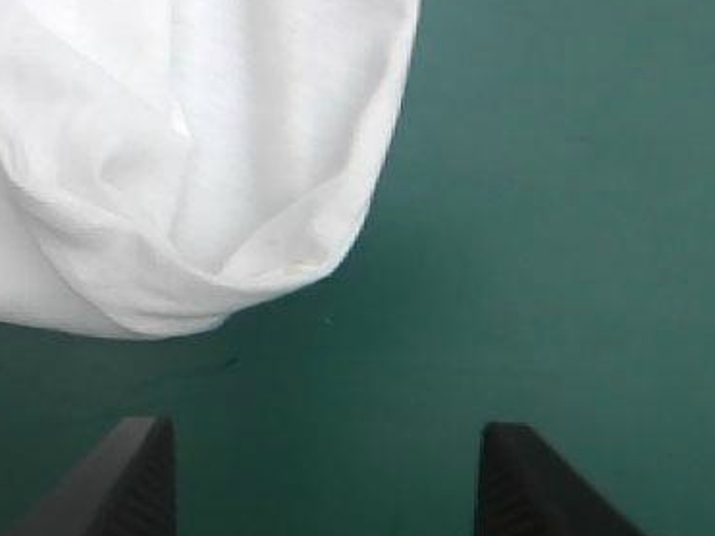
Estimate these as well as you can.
**Which of the point at (60, 504) and the point at (272, 494) is at the front, depth-wise?**
point at (60, 504)

**Please report the distance between the lens and the point at (567, 143). Answer in centimetres. Digits only.**
23.1

**How far is the point at (153, 240) from where the picture was taken? Answer in centimetres. Digits only.**
21.3

**What is the depth value of the point at (295, 241)? Answer in centimetres. Digits only.**
22.3

**What's the camera depth reading for the point at (525, 247)? Answer in centimetres. Digits only.**
23.4

**Work out how far the point at (550, 245) is from the camera's viewpoint. Answer in centimetres. Digits only.**
23.5

